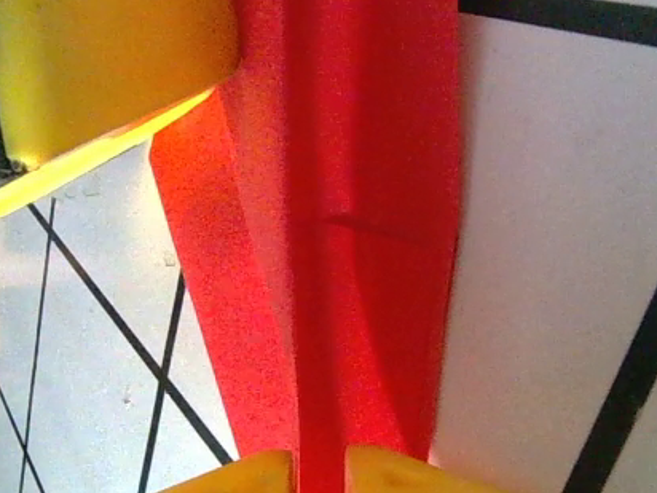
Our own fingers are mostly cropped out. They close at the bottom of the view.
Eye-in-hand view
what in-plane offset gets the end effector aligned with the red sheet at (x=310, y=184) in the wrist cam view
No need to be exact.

0cm left; 4cm up

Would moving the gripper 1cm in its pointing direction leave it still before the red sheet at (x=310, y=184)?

yes

